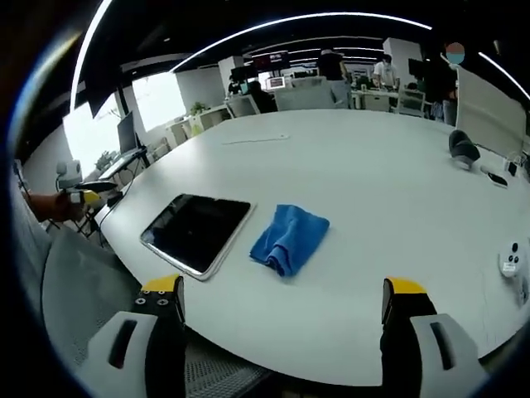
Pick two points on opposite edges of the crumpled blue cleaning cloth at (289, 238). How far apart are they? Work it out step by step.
Actual span ≈ 7.2 cm
Opposite edges: (268, 226), (313, 253)
Span in pixels = √((313 - 268)² + (253 - 226)²) = 52 px
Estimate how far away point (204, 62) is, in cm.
369.8
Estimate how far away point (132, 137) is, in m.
0.76
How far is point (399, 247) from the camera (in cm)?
18.4
